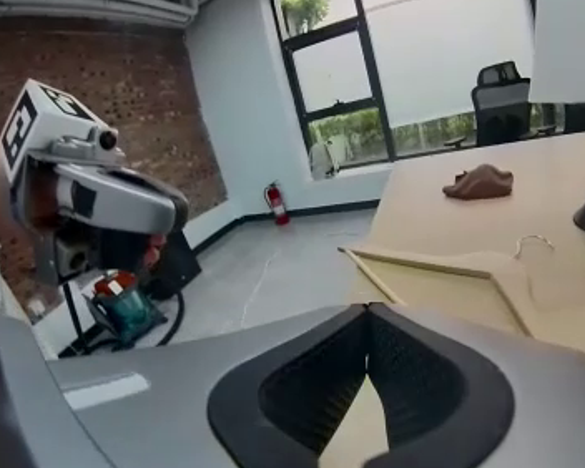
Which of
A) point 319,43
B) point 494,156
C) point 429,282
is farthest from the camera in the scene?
point 319,43

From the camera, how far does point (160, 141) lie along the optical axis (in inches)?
97.33

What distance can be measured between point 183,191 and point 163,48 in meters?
1.603

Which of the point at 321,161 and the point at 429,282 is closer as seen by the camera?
the point at 429,282

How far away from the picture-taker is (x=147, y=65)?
220.8 cm

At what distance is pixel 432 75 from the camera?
1774mm

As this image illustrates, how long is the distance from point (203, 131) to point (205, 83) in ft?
1.874

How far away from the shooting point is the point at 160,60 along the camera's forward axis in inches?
91.38

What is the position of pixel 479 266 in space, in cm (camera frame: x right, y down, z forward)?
(22.4, 5.0, 25.5)

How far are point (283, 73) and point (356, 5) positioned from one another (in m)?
1.035

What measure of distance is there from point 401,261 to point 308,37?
2.728 m

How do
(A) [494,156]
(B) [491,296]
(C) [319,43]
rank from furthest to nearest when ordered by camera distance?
(C) [319,43]
(A) [494,156]
(B) [491,296]

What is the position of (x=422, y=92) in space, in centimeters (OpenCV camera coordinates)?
(119.6, -134.8, 189.7)

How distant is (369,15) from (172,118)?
233.1 centimetres

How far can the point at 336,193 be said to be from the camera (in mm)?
2583

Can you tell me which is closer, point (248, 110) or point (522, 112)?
point (522, 112)

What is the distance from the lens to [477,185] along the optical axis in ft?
1.337

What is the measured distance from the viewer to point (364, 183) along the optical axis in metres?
2.391

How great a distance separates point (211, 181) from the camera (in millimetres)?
3070

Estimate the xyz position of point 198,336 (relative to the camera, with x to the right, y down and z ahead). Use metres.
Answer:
(-0.596, 0.637, 1.597)

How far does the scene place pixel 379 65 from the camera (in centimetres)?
196.0

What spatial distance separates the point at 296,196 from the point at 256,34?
1.809 m
